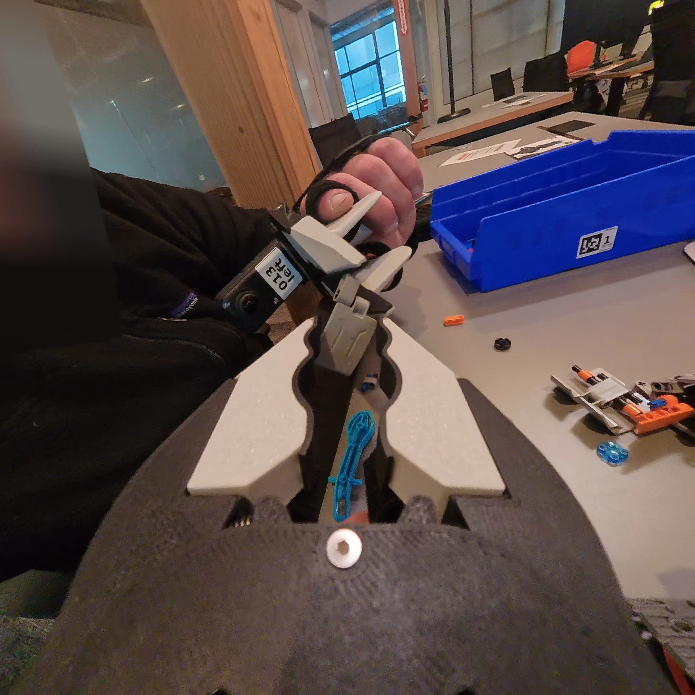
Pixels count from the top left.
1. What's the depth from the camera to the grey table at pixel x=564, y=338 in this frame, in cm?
29.5 cm
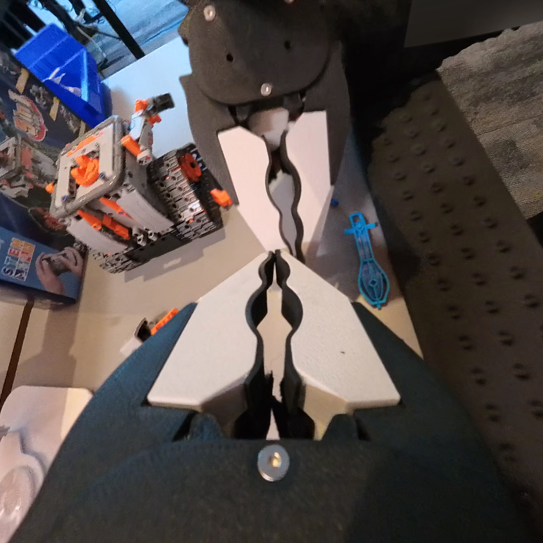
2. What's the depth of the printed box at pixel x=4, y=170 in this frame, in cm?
32.6 cm
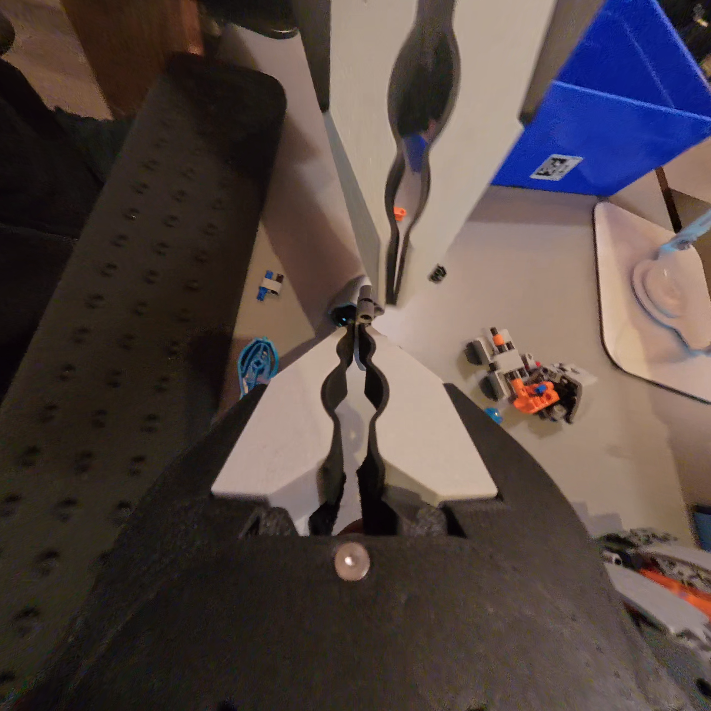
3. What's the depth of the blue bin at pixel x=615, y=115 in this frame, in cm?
25.7 cm
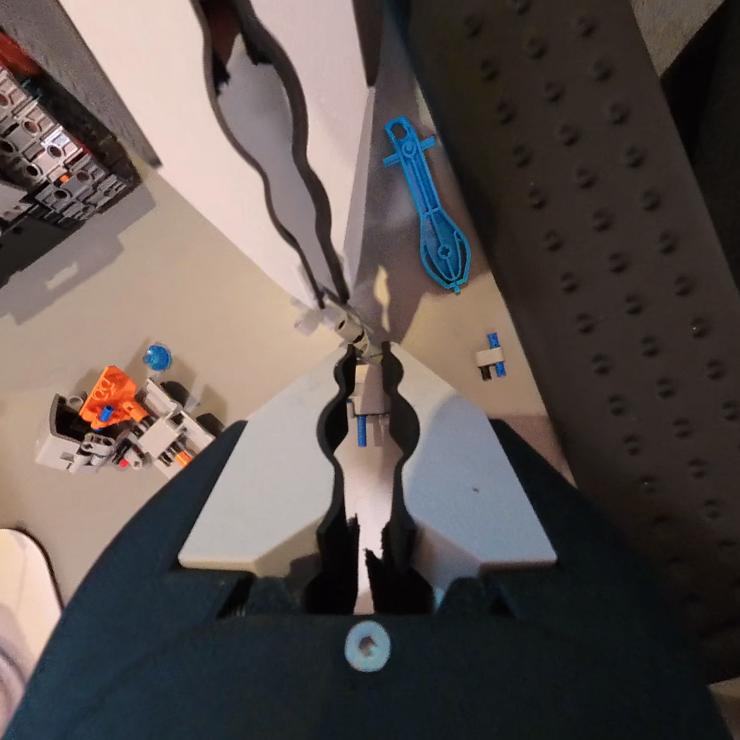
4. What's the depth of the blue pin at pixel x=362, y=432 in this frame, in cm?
19.6 cm
